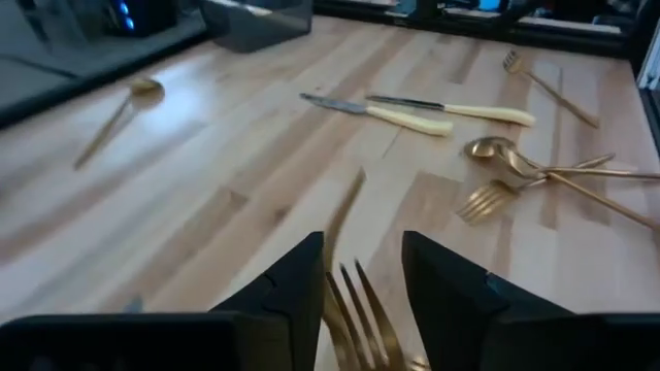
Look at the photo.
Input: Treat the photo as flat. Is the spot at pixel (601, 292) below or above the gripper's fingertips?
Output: In the photo, the spot at pixel (601, 292) is below the gripper's fingertips.
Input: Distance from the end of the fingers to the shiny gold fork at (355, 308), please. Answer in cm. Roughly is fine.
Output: The fingertips are 15 cm from the shiny gold fork at (355, 308).
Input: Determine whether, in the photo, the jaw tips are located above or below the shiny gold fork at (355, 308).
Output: In the photo, the jaw tips are above the shiny gold fork at (355, 308).
